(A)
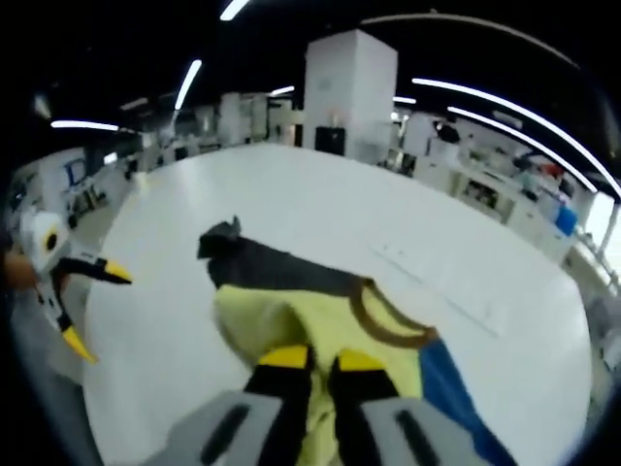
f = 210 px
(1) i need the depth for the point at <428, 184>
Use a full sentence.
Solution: By my estimate, the point at <428, 184> is 1875 mm from the camera.
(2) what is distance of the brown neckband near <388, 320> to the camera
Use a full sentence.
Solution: Looking through the camera, the brown neckband near <388, 320> is about 243 mm away.
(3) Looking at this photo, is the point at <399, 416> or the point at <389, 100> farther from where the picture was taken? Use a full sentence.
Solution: Of the point at <399, 416> and the point at <389, 100>, the one farther from the camera is the point at <389, 100>.
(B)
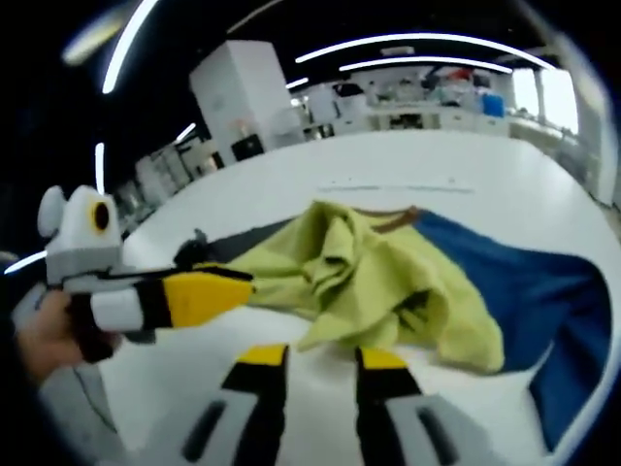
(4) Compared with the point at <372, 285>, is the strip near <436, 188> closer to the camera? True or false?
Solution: false
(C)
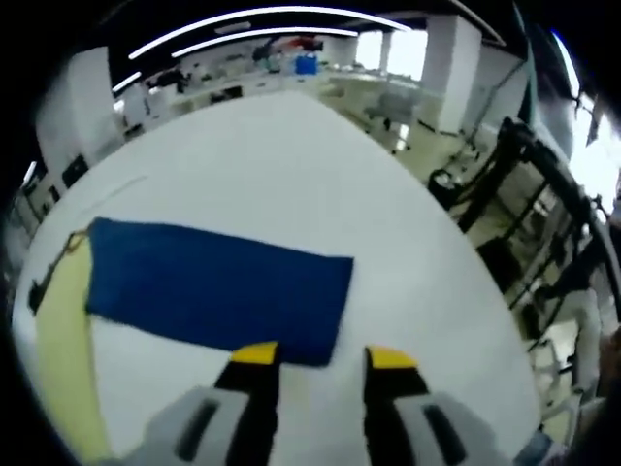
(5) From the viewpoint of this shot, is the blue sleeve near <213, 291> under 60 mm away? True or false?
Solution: false
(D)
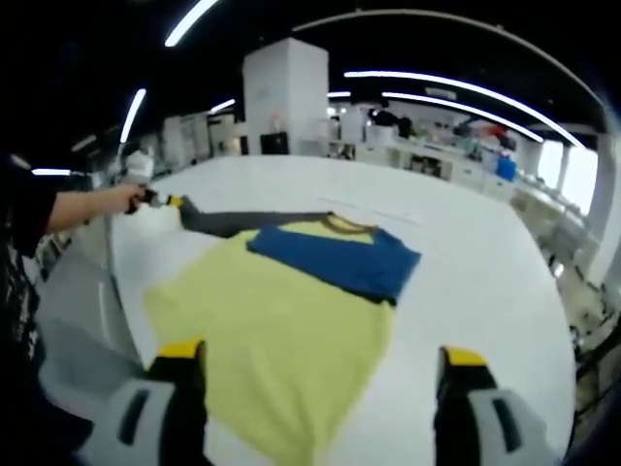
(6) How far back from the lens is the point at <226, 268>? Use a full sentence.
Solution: From the lens, the point at <226, 268> is about 339 mm away.
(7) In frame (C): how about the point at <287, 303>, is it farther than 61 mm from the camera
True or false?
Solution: true
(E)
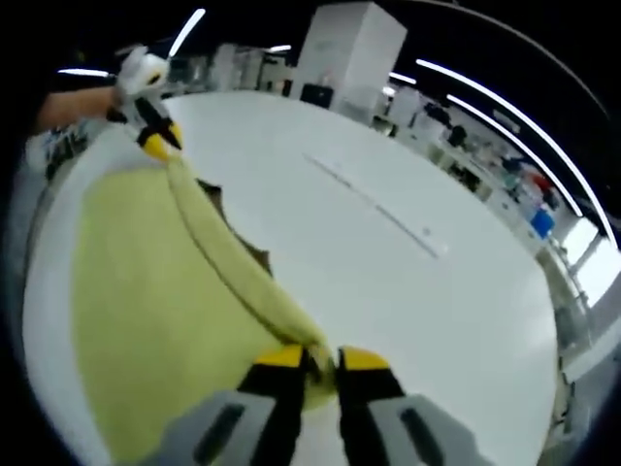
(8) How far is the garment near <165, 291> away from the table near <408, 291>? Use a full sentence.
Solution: The segment joining the garment near <165, 291> and the table near <408, 291> has a length of 220 mm.
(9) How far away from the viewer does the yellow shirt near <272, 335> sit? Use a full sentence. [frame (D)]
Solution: The distance between the camera and the yellow shirt near <272, 335> comes out to 234 mm.
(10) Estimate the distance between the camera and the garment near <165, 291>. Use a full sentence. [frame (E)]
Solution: Looking through the camera, the garment near <165, 291> is about 120 mm away.
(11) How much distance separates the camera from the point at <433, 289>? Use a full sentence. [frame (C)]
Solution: By my estimate, the point at <433, 289> is 155 mm from the camera.
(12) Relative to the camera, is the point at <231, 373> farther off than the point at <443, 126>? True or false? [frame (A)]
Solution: false
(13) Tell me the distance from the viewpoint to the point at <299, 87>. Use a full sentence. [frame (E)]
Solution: Seen from the camera, the point at <299, 87> lies at a depth of 2279 mm.
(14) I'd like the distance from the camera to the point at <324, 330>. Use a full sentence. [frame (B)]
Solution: The point at <324, 330> sits 130 mm from the camera.
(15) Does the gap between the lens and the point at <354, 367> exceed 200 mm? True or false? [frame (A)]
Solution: false
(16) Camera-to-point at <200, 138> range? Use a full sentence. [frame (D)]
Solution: In camera coordinates, the point at <200, 138> has a depth of 4658 mm.
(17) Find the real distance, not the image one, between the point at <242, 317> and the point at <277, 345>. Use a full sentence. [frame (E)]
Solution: The straight-line distance between the point at <242, 317> and the point at <277, 345> is 31 mm.
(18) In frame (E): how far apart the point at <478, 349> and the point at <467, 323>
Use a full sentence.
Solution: From the point at <478, 349> to the point at <467, 323> it is 36 mm.
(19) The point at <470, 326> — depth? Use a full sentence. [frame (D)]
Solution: In camera coordinates, the point at <470, 326> has a depth of 220 mm.
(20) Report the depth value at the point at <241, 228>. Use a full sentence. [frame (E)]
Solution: By my estimate, the point at <241, 228> is 197 mm from the camera.
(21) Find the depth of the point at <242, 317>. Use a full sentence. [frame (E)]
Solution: The point at <242, 317> appears at a camera distance of 127 mm.
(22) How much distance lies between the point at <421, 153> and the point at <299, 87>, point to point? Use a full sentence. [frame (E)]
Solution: From the point at <421, 153> to the point at <299, 87> it is 2010 mm.
